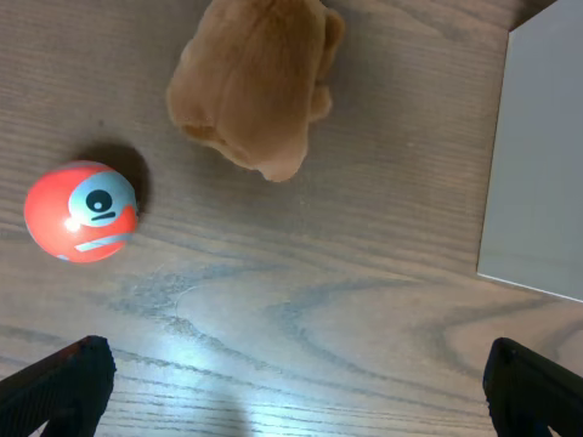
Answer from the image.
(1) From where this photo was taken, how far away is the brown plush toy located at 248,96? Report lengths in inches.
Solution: 7.9 inches.
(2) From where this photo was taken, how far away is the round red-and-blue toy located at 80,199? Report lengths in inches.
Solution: 8.1 inches.
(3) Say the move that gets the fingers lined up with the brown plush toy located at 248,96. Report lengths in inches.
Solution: 0.9 inches to the left and 1.6 inches up.
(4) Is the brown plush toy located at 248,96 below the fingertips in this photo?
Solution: No.
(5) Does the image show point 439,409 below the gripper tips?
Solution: Yes.
